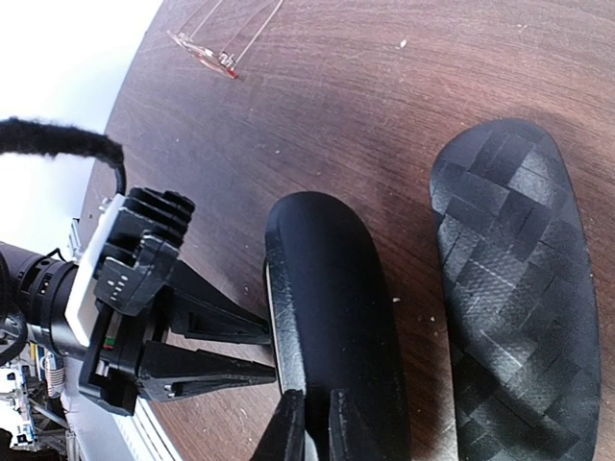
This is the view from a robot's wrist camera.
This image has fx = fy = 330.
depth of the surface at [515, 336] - 9 centimetres
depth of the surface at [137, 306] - 11 centimetres
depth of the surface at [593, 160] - 11 centimetres
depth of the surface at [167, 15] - 45 centimetres
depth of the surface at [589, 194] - 11 centimetres
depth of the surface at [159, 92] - 39 centimetres
